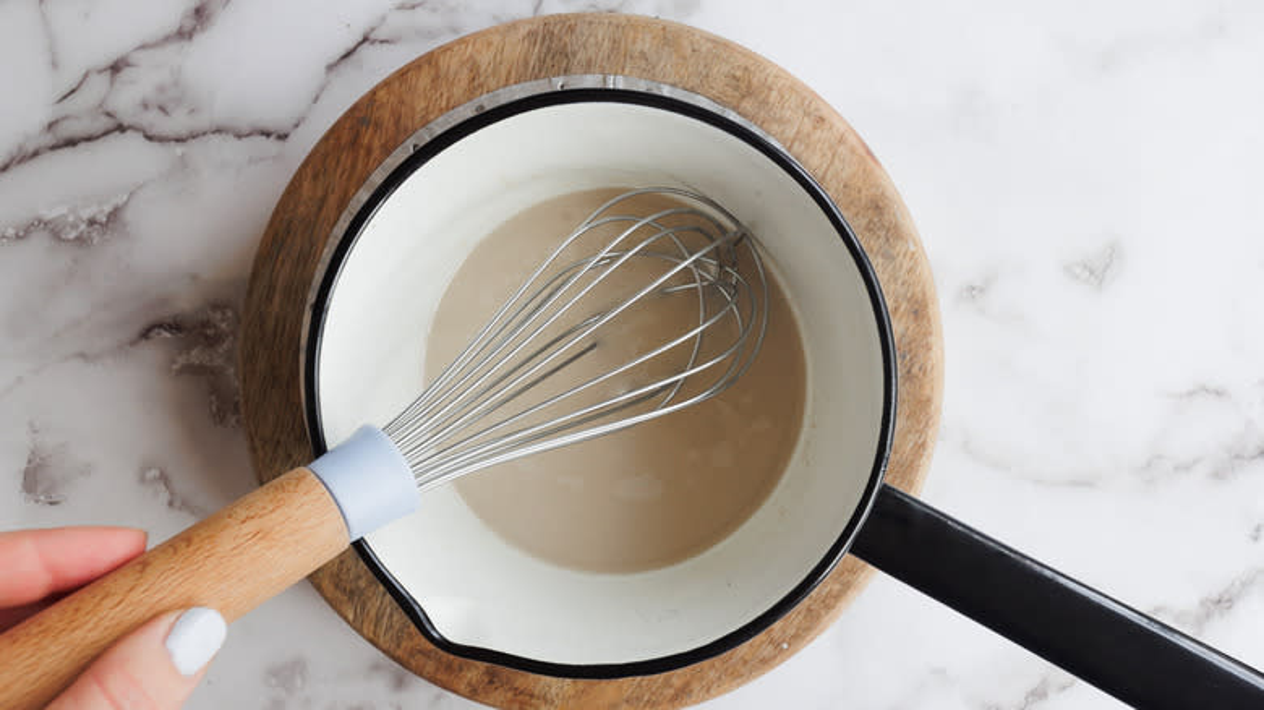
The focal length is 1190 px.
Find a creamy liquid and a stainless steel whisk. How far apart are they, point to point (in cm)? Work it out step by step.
Creamy liquid: at (637, 462), depth ≈ 35.4 cm
Stainless steel whisk: at (567, 295), depth ≈ 35.4 cm
Difference in the image plane ≈ 5.4 cm
Depth difference = 35.4 - 35.4 = 0.0 cm
Straight-line distance = √(difference in the image plane² + depth difference²) = √(5.4² + 0.0²) = 5.4 cm
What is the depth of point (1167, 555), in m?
0.40
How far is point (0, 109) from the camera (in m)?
0.38
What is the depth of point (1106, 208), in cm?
38.8
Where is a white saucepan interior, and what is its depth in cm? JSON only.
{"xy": [394, 370], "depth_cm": 34.6}
